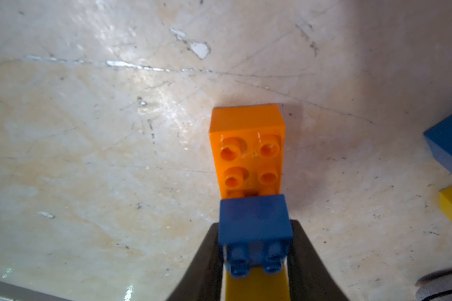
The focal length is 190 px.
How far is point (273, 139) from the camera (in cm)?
8.0
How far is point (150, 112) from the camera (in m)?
0.089
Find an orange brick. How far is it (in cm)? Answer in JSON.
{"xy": [246, 129], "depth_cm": 7.8}
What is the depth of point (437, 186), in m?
0.149
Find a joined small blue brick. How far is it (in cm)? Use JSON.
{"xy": [255, 229], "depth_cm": 7.9}
